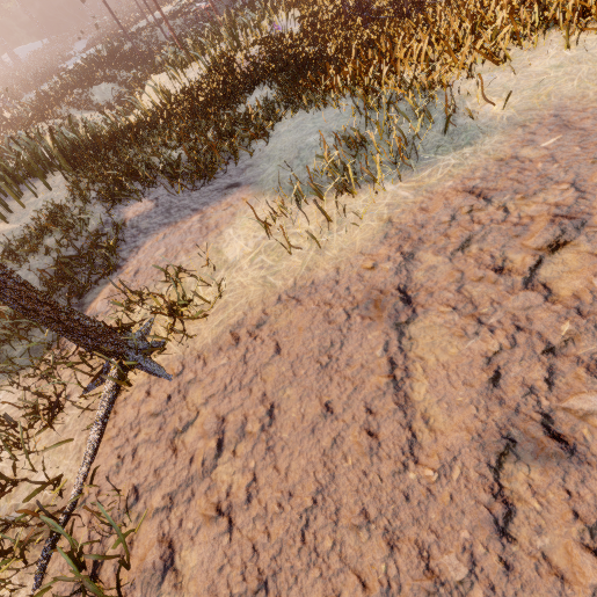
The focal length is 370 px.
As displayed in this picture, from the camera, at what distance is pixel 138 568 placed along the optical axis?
246cm

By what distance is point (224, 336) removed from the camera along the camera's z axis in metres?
3.49

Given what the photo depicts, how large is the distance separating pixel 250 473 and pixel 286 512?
0.38m

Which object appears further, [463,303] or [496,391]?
[463,303]

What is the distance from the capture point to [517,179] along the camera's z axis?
318 centimetres

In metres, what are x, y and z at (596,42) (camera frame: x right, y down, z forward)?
(3.17, -2.73, 3.89)

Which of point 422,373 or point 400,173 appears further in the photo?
point 400,173

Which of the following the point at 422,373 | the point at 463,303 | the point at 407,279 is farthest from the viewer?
the point at 407,279

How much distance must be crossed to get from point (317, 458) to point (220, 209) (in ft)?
11.9

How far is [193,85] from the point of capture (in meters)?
11.8

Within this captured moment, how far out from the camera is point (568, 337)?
2.26 meters

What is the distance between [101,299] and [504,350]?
4497mm

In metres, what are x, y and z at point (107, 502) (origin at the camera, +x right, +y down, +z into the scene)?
(-1.45, 1.54, 2.85)

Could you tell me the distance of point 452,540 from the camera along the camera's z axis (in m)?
1.92

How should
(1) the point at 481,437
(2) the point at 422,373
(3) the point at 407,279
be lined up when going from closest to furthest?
(1) the point at 481,437, (2) the point at 422,373, (3) the point at 407,279

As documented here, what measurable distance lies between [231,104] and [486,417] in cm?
1077

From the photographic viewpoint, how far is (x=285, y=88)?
8.10m

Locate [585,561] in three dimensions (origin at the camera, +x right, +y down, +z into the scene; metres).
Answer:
(1.28, 1.17, 1.68)

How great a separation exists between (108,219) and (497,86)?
5.96 metres

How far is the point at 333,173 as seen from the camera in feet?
14.0

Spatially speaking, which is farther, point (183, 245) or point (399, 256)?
point (183, 245)

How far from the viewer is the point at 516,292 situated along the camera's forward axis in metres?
2.57

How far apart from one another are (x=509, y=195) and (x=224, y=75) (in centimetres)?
1113
